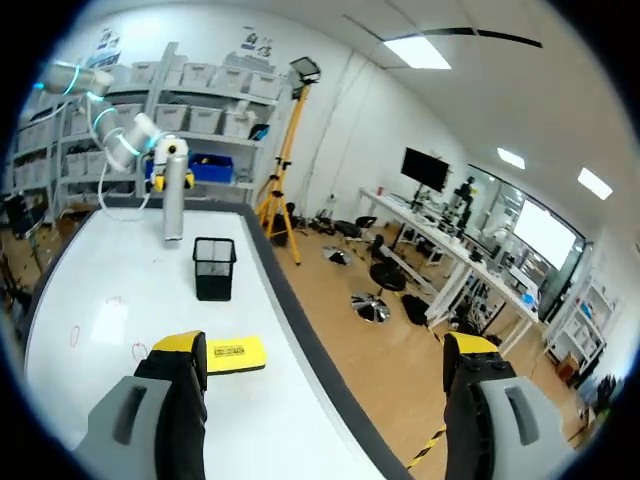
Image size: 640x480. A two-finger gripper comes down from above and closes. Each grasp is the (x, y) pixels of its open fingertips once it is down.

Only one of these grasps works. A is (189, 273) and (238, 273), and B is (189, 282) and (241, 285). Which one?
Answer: A

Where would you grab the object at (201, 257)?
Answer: [[191, 259], [237, 262]]

